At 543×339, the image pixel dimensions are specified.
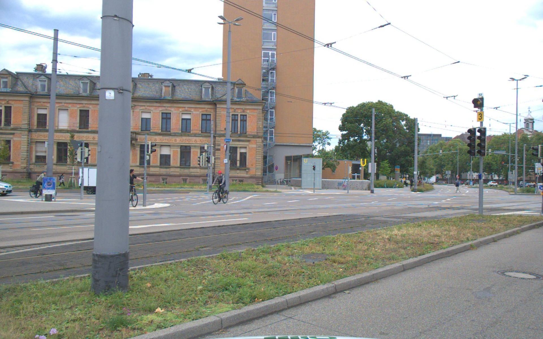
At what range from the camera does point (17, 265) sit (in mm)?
7156

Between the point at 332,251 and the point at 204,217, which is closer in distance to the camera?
the point at 332,251

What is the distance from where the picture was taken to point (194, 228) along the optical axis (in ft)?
40.7

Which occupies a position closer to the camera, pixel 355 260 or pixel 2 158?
pixel 355 260

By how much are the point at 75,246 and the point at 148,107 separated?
53143mm

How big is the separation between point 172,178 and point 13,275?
5444 centimetres

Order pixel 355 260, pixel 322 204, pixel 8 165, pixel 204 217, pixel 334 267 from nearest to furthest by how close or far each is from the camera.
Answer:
pixel 334 267, pixel 355 260, pixel 204 217, pixel 322 204, pixel 8 165

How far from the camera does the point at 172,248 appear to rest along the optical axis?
9140mm

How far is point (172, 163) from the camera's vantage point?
197 feet

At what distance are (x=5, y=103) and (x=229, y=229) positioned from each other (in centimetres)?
5648

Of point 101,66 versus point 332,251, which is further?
point 332,251

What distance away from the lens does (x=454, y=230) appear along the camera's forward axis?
1201cm

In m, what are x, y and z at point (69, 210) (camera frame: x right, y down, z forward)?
(-8.61, 1.73, 19.03)

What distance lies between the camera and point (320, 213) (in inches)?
770

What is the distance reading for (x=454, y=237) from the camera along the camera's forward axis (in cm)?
1098

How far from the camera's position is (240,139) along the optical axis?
60353 millimetres

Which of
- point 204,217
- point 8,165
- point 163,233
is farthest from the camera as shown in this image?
point 8,165

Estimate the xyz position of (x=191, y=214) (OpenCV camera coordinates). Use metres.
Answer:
(-3.33, 1.80, 17.90)

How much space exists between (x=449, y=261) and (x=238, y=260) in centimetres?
384

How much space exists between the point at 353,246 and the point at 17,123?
59.9 m

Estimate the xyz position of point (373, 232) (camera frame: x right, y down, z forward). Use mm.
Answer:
(2456, 1591, 11532)

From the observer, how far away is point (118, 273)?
5.11 m

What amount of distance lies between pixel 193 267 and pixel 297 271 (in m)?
1.67
